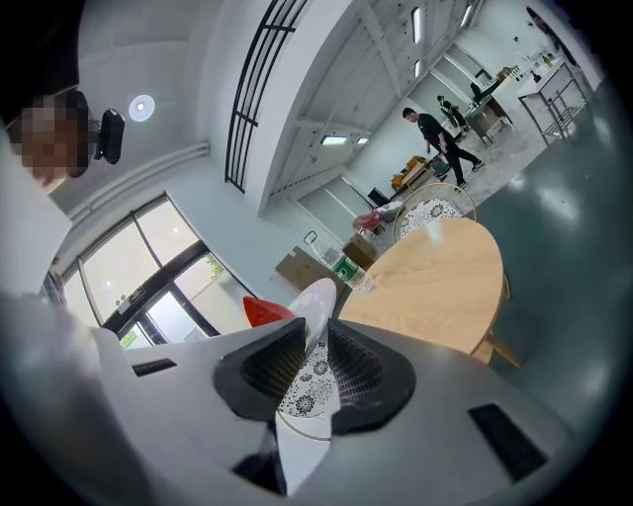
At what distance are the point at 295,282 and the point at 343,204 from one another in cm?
345.0

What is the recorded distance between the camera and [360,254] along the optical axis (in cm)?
334.8

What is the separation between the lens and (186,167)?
2.706 metres

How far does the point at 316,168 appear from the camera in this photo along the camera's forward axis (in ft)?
13.962

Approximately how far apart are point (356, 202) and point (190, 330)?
19.184 feet

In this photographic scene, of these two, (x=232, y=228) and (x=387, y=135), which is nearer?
(x=232, y=228)

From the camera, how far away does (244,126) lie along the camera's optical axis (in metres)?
1.966

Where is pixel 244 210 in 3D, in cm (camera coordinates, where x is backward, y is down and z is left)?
(-294.7, -77.4, 153.2)

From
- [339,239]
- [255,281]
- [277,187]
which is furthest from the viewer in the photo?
[339,239]

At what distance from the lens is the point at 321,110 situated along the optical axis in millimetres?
2098

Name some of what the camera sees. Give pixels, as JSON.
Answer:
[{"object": "plate", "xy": [313, 302]}]

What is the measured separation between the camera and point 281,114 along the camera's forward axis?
1.463 m

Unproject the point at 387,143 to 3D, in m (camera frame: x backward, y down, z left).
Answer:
(-4.582, -3.844, -2.602)

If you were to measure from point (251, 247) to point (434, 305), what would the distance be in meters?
2.849

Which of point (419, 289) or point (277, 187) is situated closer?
point (419, 289)

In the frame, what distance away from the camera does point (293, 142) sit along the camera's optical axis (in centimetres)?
239.2

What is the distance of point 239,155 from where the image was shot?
243.7 cm

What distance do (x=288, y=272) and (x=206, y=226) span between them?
1799 mm
